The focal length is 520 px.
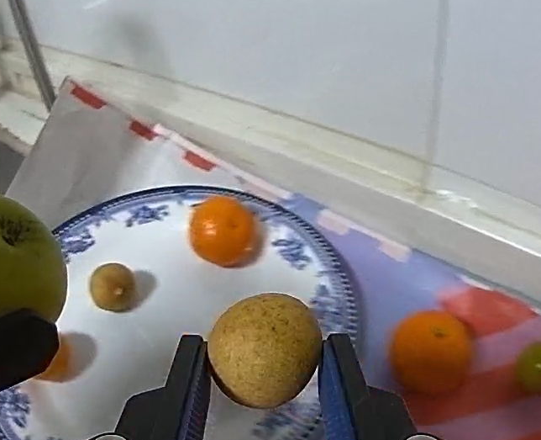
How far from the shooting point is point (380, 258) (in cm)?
30.4

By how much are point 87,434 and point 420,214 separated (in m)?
0.217

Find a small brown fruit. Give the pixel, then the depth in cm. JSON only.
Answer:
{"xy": [112, 286], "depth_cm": 28.7}

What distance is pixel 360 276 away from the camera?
29.9cm

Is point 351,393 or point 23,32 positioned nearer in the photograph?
point 351,393

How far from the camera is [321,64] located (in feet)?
0.937

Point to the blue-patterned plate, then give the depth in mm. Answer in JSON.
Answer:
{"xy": [324, 272], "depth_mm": 296}

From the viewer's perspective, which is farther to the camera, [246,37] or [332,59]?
[246,37]

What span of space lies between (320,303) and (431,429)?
9.2 centimetres

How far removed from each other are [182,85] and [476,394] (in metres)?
0.291

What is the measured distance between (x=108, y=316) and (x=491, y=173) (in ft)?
0.763

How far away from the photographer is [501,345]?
258 mm

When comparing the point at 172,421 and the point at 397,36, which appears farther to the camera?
the point at 397,36

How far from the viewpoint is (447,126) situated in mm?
259

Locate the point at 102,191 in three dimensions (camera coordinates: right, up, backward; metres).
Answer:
(-0.121, 0.020, -0.359)

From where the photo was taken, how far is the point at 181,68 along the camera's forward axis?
36.7 cm

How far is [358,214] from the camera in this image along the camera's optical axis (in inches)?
12.53

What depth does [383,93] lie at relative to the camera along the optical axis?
0.273 metres

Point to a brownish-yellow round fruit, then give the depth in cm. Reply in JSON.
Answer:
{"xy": [265, 360], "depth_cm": 10.6}

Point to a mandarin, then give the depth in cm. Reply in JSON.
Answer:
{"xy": [225, 230], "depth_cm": 29.9}

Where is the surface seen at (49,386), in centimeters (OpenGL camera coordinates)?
(-12.3, -9.3, -26.0)
